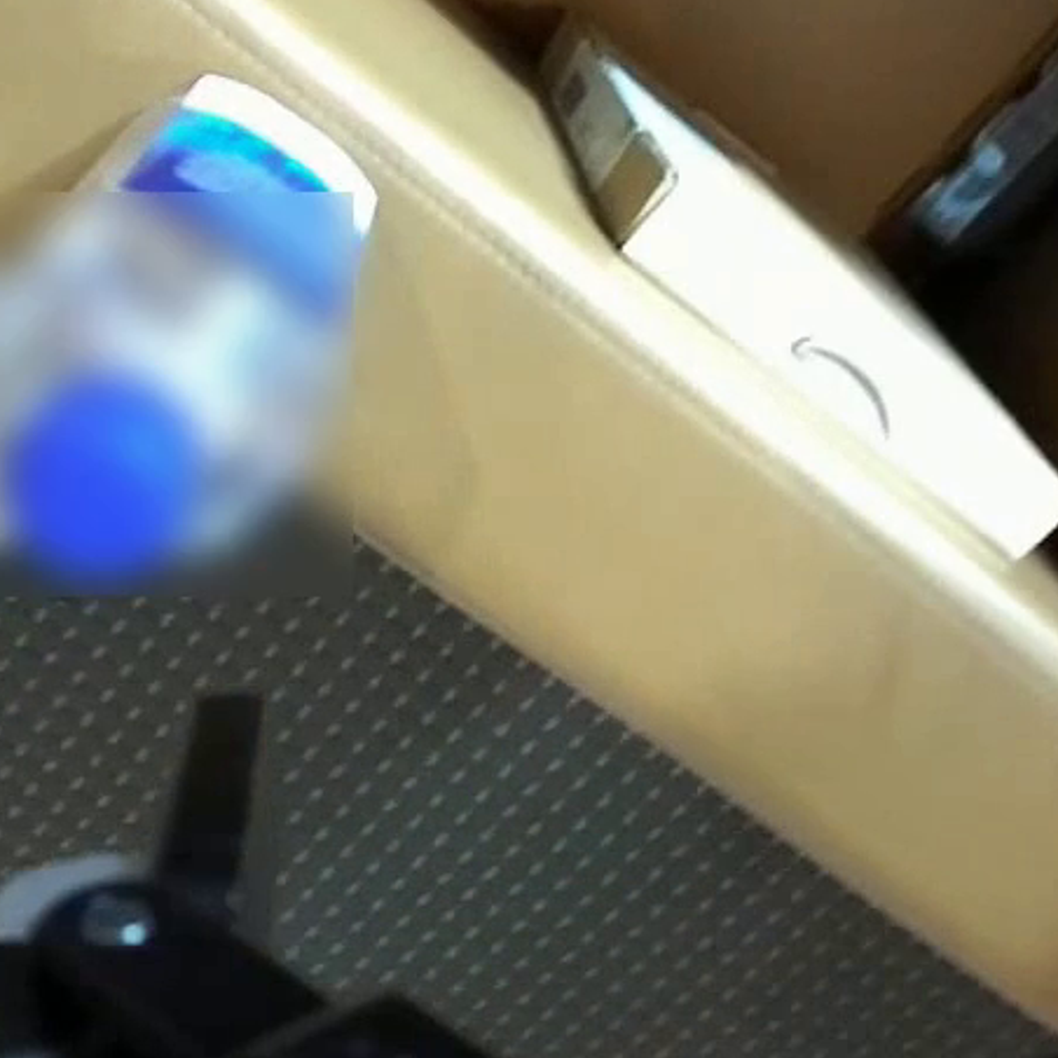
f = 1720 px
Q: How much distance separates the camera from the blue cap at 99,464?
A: I'd say 27.6 cm.
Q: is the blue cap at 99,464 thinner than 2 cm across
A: No.
